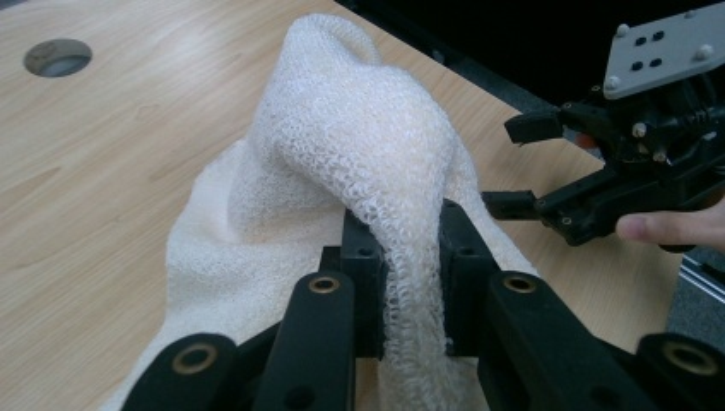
depth reading for point (693,83): 0.17 meters.
the knitted cloth at (359,146) observed depth: 0.09 meters.
distance between point (633,151) and point (660,137): 0.02 meters.
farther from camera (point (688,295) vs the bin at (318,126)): Not in this picture.
